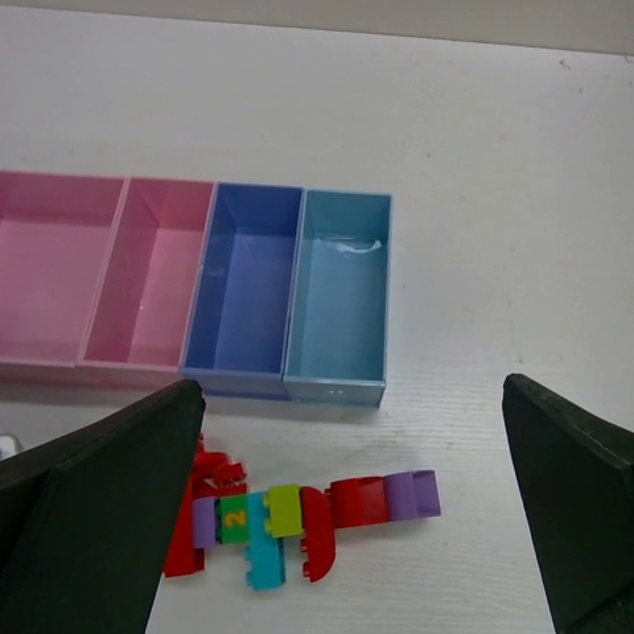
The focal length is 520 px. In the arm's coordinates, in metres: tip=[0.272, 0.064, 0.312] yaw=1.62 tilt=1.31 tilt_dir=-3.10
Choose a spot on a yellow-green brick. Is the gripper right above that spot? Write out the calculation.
Yellow-green brick: pixel (283, 498)
Going straight down, the gripper lands at: (354, 490)
Error right in the image ≈ -0.046 m
Error up in the image ≈ -0.008 m
Image right, in the arm's axes = (cos(yaw), sin(yaw)) = (cos(1.62), sin(1.62)) = (-0.049, 0.999)
Image up, in the arm's axes = (-sin(yaw), cos(yaw)) = (-0.999, -0.049)
Move = error right × image right + error up × image up = -0.046 × (-0.049, 0.999) + (-0.008) × (-0.999, -0.049) = (0.010, -0.046) m
New position = tip + move = (0.272, 0.064) + (0.010, -0.046) = (0.282, 0.018) m
Distance to move = √(0.010² + (-0.046)²) = 0.047 m
Lined up (within 0.02 m)? 0.047 ≥ 0.02, so no
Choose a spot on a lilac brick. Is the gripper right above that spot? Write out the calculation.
Lilac brick: pixel (204, 507)
Going straight down, the gripper lands at: (354, 490)
Error right in the image ≈ -0.103 m
Error up in the image ≈ -0.012 m
Image right, in the arm's axes = (cos(yaw), sin(yaw)) = (cos(1.62), sin(1.62)) = (-0.049, 0.999)
Image up, in the arm's axes = (-sin(yaw), cos(yaw)) = (-0.999, -0.049)
Move = error right × image right + error up × image up = -0.103 × (-0.049, 0.999) + (-0.012) × (-0.999, -0.049) = (0.017, -0.102) m
New position = tip + move = (0.272, 0.064) + (0.017, -0.102) = (0.289, -0.038) m
Distance to move = √(0.017² + (-0.102)²) = 0.103 m
Lined up (within 0.02 m)? 0.103 ≥ 0.02, so no
